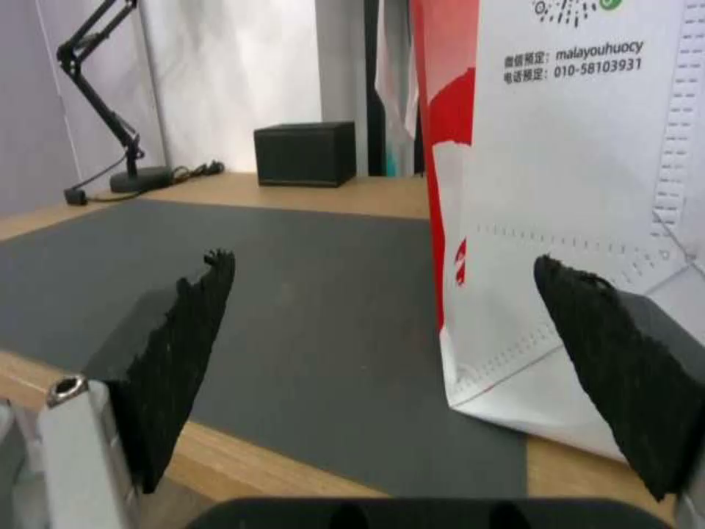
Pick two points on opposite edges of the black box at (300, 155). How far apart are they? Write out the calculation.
Physical size ≈ 22.9 cm
Edge pixels: (255, 157), (355, 153)
Size in pixels = √((355 - 255)² + (157 - 153)²) = 100 px
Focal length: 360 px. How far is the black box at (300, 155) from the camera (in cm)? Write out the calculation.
Depth = focal length × physical size / size in pixels = 360 × 22.9 / 100 = 82.4 cm
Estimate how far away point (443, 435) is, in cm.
22.9
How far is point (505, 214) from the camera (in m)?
0.206
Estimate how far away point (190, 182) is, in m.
0.917
